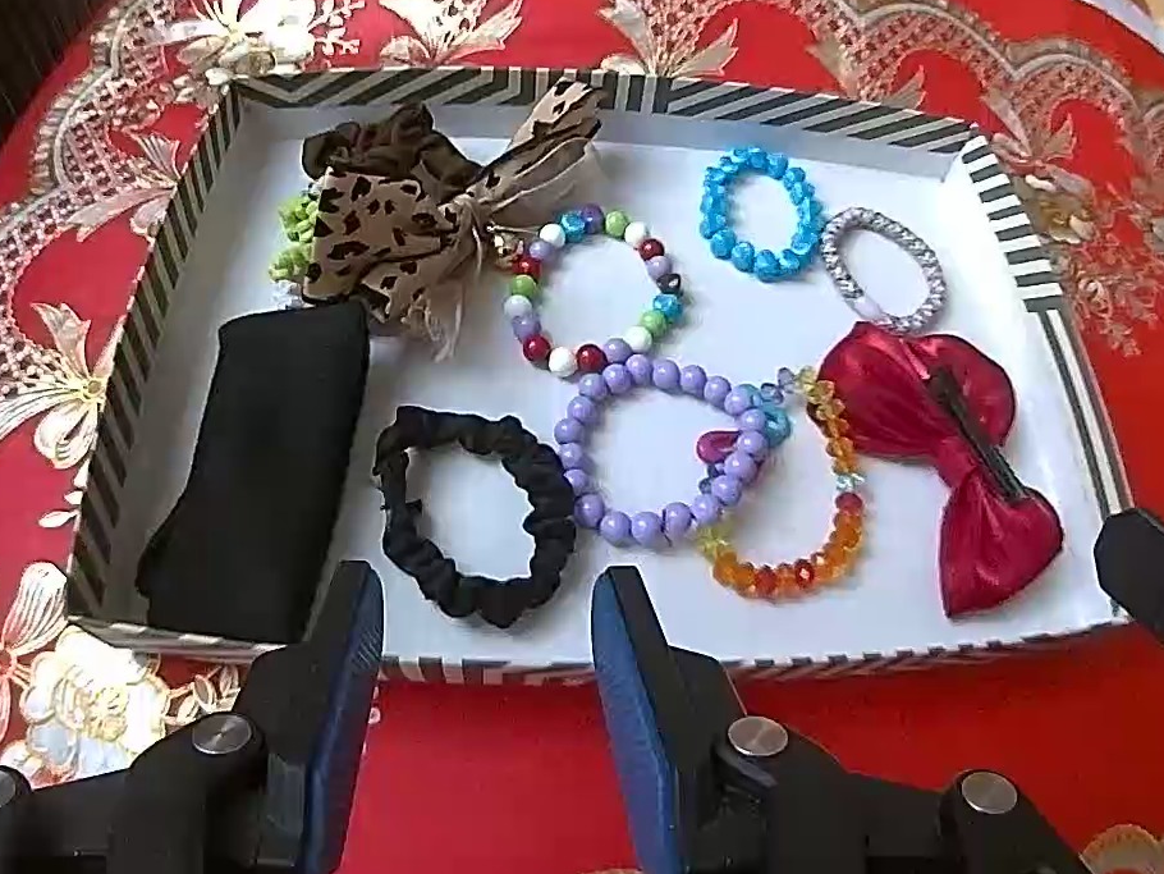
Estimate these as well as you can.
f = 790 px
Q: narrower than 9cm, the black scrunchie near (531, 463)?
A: Yes.
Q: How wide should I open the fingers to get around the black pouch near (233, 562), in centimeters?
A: About 4.4cm.
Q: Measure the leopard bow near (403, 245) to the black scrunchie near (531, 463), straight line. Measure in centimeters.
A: About 8.1cm.
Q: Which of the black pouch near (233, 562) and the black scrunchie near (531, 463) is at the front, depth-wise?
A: The black pouch.
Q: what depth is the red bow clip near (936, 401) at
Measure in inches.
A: About 9.4in.
